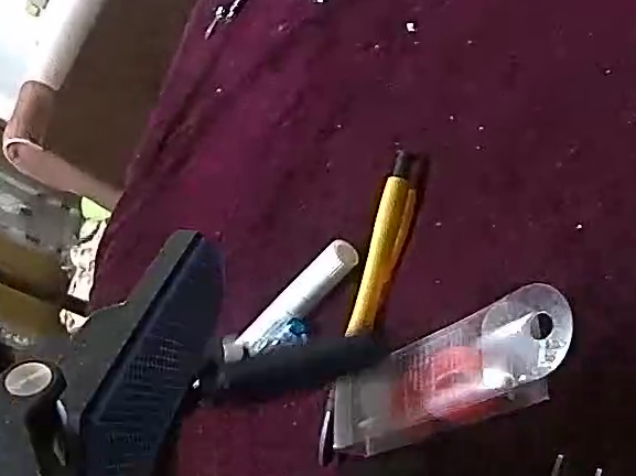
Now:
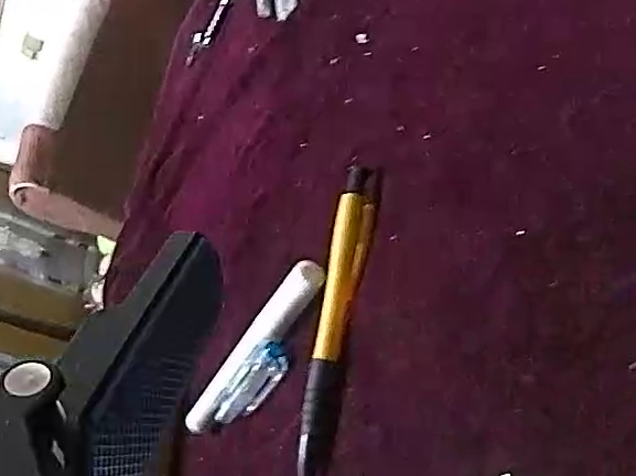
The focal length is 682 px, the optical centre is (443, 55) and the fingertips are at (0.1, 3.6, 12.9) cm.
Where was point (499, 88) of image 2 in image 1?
[557, 87]
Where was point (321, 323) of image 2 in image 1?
[357, 301]
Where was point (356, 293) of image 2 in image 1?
[395, 274]
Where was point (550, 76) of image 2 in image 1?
[611, 79]
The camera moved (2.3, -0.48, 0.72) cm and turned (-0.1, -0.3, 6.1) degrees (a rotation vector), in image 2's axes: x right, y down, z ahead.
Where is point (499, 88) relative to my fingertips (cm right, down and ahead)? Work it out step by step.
In image 1: (557, 87)
Lens distortion: small
Without the rotation = (557, 87) rotated by (0.1, 0.3, -6.1) degrees = (563, 73)
Disparity in x = 563 - 499 = 64 px
Pixels from centre = 563 - 443 = 120 px
Depth = (focal length * move right - pixels from centre * move ahead) / disparity = (682 * 2.3 - 120 * 0.72) / 64 = (1568.6 - 86.4) / 64 = 1482.2 / 64 = 23.2 cm
Right of the camera = (x - centre x) * depth / focal length = (499 - 443) * 23.2 / 682 = 1.9 cm
Down from the camera = (y - centre y) * depth / focal length = (88 - 55) * 23.2 / 682 = 1.1 cm
Offset = (right, down, depth) - fingertips = (1.9, 1.1, 23.2) - (0.1, 3.6, 12.9) = (1.8, -2.5, 10.3) cm
Between the fingers? no
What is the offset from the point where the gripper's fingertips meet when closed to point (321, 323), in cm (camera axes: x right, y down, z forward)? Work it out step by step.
In image 1: (357, 301)
Lens distortion: noticeable, but triangulation still works here
Without the rotation = (357, 301) rotated by (0.1, 0.3, -6.1) degrees = (387, 307)
Disparity in x = 387 - 321 = 66 px
Pixels from centre = 387 - 443 = -56 px
Depth = (focal length * move right - pixels from centre * move ahead) / disparity = (682 * 2.3 - (-56) * 0.72) / 66 = (1568.6 - (-40.32)) / 66 = 1608.92 / 66 = 24.4 cm
Right of the camera: about -4.7 cm
Down from the camera: about 10.3 cm
Offset = (right, down, depth) - fingertips = (-4.7, 10.3, 24.4) - (0.1, 3.6, 12.9) = (-4.8, 6.7, 11.5) cm
Between the fingers? no
